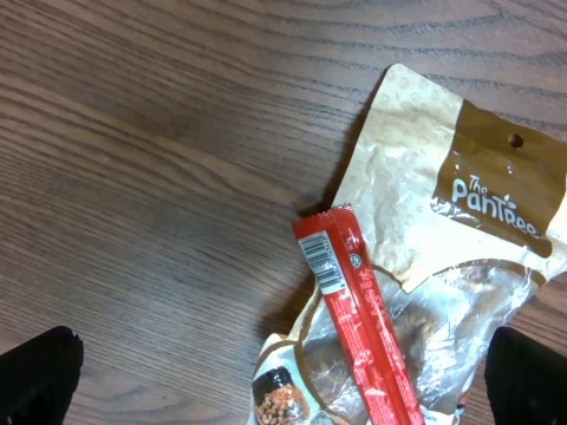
What is the distance between the camera and the spot at (181, 308), in centimetres? Just the number. 23.6
How far does the spot at (416, 250) lie from the point of view of this shot, in centimetres? Just the number. 20.0
Estimate the distance from the camera to the spot at (227, 155). Report lengths in centimetres. Just the number. 20.9
How far into the scene is the spot at (136, 52), counting from the camera, in centimetres? Just the number. 19.4
Checking: how far is the spot at (455, 143) from my camera right now, in centimetres? Just the number. 19.7
Are the camera and the spot at (445, 363) separated by more than 15 centimetres? True or false? True.
